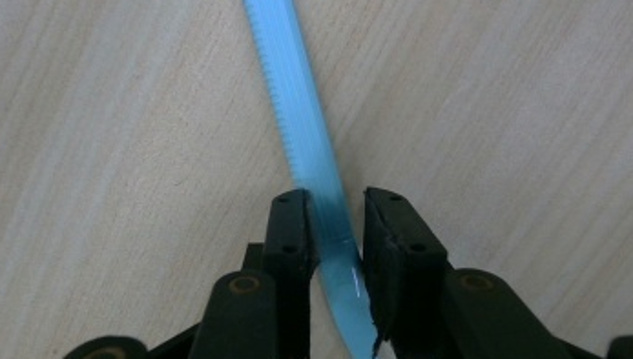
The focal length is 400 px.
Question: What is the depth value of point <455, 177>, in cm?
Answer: Point <455, 177> sits about 11.6 cm away.

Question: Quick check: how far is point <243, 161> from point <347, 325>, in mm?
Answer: Somewhere around 52 mm.

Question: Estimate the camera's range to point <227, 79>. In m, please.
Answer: The camera is 0.108 m from point <227, 79>.

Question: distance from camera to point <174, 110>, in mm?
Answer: I'd estimate 109 mm.

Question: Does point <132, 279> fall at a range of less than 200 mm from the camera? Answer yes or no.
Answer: Yes.

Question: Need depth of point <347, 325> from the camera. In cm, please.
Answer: Point <347, 325> sits about 9.9 cm away.

